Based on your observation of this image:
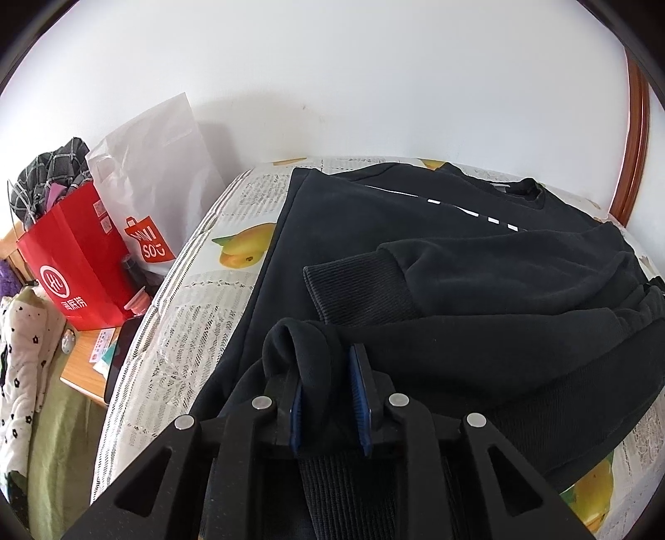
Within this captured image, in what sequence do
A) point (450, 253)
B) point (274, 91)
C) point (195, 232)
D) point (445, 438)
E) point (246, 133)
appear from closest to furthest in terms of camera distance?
point (445, 438), point (450, 253), point (195, 232), point (274, 91), point (246, 133)

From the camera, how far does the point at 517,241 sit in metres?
0.187

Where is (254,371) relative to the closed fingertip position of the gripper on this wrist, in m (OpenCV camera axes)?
(-0.033, 0.003, -0.023)

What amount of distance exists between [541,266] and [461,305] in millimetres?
123

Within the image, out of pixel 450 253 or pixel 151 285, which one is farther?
pixel 151 285

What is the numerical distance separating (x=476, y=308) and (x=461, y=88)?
15.25 inches

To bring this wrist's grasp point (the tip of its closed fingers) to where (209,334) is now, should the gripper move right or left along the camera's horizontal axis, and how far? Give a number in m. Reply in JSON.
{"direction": "left", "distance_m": 0.078}

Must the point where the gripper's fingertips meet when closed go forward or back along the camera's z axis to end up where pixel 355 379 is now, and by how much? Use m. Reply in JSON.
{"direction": "back", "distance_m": 0.041}

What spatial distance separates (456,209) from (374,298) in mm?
154

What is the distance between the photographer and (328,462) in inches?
3.36

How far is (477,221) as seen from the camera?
0.688 feet

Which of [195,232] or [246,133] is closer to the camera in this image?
[195,232]

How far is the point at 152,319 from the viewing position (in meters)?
0.166

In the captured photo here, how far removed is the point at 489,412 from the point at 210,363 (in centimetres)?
16.0

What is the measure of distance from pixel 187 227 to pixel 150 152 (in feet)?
0.445

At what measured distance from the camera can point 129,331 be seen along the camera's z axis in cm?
27.6

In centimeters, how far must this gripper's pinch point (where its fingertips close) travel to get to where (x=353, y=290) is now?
3.8

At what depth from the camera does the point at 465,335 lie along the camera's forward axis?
12.0 centimetres

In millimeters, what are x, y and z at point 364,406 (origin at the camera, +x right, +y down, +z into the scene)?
(11, 37, 74)

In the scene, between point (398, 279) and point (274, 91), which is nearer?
point (398, 279)

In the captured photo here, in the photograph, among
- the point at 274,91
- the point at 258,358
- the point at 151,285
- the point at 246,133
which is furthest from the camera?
the point at 151,285

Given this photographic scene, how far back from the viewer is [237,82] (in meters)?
0.287

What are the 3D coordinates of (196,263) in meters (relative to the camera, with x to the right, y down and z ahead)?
(-0.118, -0.021, 0.205)

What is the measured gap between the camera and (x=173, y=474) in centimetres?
4.1

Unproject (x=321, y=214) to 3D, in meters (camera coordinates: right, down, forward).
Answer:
(-0.006, -0.060, 0.204)

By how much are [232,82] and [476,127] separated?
41.6cm

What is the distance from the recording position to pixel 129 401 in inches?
4.52
